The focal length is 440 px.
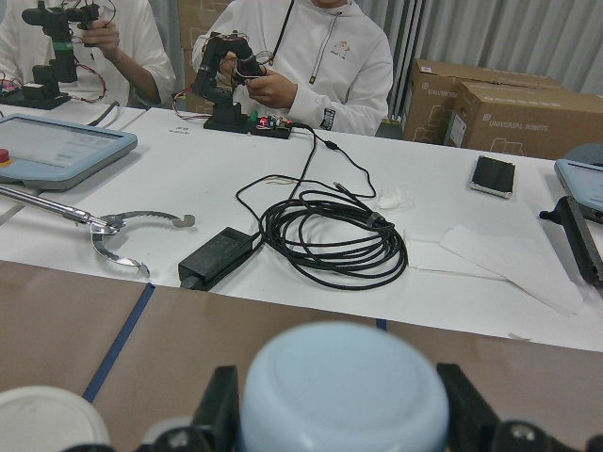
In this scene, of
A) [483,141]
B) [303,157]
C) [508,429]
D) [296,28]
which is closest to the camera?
[508,429]

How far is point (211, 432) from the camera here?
112 millimetres

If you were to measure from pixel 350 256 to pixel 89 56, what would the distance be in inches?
39.37

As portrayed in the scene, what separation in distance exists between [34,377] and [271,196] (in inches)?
18.87

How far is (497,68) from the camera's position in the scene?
291.8 cm

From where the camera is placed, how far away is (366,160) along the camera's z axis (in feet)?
3.03

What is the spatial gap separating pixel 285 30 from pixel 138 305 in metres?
1.00

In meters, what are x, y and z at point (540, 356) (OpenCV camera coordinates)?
(0.224, 0.128, 0.416)

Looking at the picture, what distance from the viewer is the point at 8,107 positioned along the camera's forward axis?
0.97m

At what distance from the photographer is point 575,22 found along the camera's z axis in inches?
108.13

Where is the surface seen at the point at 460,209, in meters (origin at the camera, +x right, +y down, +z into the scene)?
(0.277, -0.025, 0.786)

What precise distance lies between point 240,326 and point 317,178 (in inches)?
18.53

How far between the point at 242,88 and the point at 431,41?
210.6cm

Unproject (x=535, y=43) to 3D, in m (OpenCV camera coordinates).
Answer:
(1.492, -1.172, 2.829)

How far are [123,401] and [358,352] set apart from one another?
0.28m

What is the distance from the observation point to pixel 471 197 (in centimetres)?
82.8

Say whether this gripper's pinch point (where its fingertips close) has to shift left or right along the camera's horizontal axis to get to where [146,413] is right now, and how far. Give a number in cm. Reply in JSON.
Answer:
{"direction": "left", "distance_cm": 13.4}

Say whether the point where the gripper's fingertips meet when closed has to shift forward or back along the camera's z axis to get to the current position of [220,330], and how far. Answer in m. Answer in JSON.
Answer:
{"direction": "forward", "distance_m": 0.249}

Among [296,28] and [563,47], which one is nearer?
[296,28]

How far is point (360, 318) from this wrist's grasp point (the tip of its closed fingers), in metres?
0.28

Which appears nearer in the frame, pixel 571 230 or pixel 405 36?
pixel 571 230

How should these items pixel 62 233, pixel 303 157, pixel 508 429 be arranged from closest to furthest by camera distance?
pixel 508 429, pixel 62 233, pixel 303 157

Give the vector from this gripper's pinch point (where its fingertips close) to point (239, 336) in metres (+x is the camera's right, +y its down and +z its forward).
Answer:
(-0.073, 0.046, 0.246)

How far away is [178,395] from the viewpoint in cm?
35.0

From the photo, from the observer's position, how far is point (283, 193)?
0.78 meters

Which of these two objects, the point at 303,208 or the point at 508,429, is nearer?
the point at 508,429

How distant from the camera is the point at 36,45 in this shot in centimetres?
128.8
